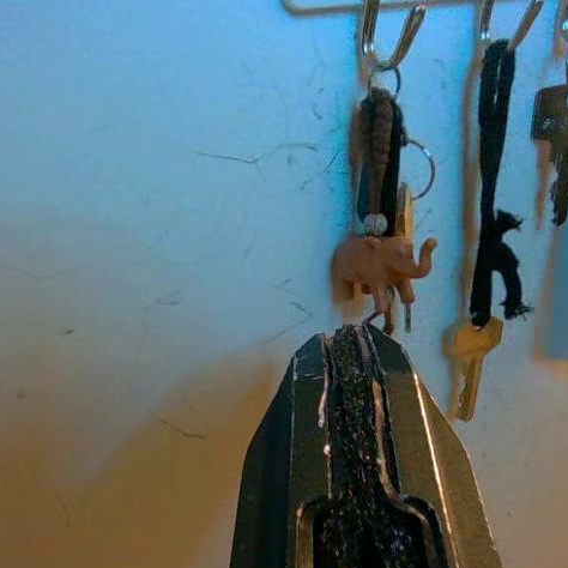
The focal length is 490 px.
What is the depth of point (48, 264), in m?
0.102
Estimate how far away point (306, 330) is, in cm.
14.2
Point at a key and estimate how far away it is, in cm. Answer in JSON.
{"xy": [566, 125], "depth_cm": 16.9}
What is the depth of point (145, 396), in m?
0.119
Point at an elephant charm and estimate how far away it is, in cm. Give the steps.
Location: (379, 264)
Endpoints: (331, 267), (411, 286)
Size in the image = sqrt((411 - 331)^2 + (286 - 267)^2) = 82 px
Physical size: about 2.3 cm
Distance = focal length * physical size / size in the image = 490 * 2.3 / 82 = 13.7 cm
